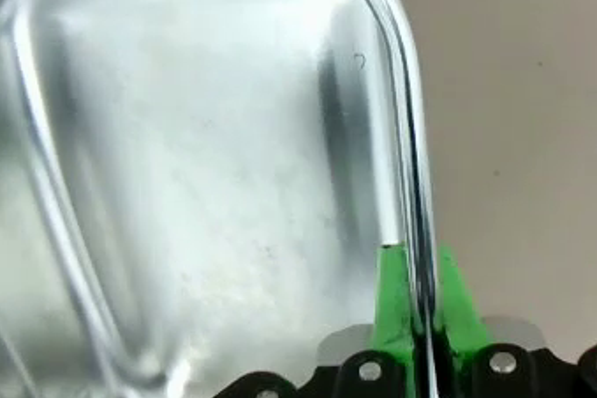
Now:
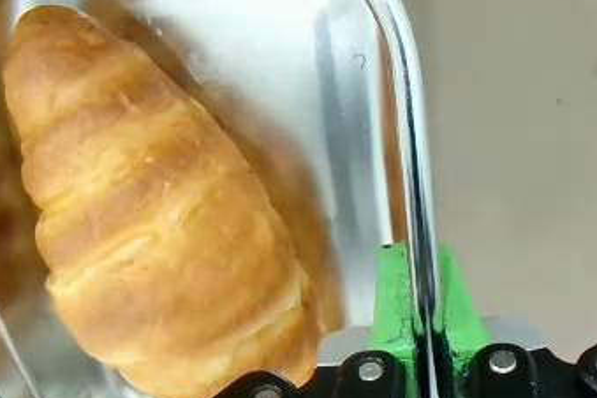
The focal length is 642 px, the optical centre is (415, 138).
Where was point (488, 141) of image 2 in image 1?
hidden
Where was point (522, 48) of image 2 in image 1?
[590, 228]
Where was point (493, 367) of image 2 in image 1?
on the gripper
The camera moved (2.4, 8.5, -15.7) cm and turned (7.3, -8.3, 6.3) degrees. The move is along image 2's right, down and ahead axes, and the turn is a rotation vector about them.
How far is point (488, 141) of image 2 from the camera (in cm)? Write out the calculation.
Match in image 1: hidden, so can't triangulate
Depth by eye ≈ 33.8 cm
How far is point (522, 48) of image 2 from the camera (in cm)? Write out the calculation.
Match in image 1: (590, 228)
Lens distortion: small
Without the rotation = (590, 228) rotated by (-7.3, 8.3, -6.3) degrees = (715, 294)
Parallax in y = 294 - 48 = 246 px
Pixels from centre = 294 - 138 = 156 px
Depth = (focal length · move down - pixels from centre · move ahead) / parallax = (642 · 8.5 - 156 · (-15.7)) / 246 = (5457 - (-2449.2)) / 246 = 7906.2 / 246 = 32.1 cm
